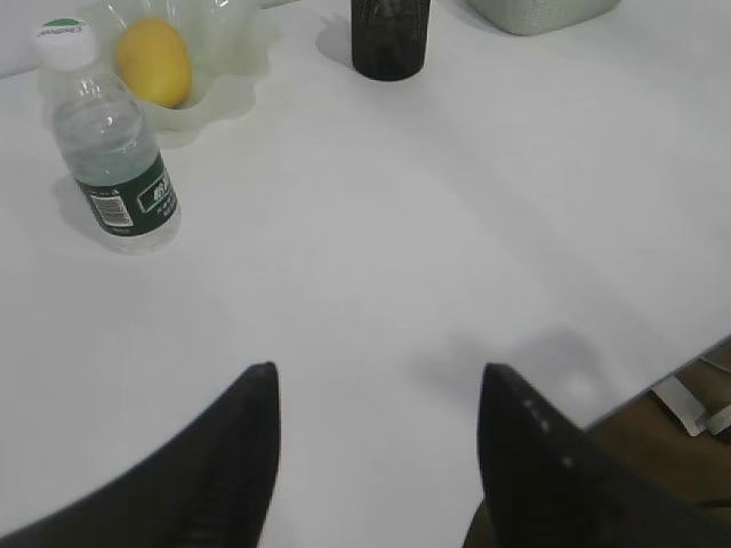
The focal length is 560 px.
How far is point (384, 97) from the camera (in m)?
0.562
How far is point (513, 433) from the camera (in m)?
0.095
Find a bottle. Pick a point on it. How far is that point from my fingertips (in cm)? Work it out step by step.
Where the fingertips would meet: at (378, 419), depth ≈ 12.0 cm
Bottle: at (105, 139), depth ≈ 35.9 cm
Ahead = object depth - fingertip depth = 35.9 - 12.0 = 23.9 cm
Right of the fingertips ≈ -16.8 cm
Down from the fingertips ≈ -10.8 cm
Straight-line distance = √(ahead² + right² + down²) = √(23.9² + (-16.8)² + (-10.8)²) = 31.1 cm
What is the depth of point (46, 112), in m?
0.544
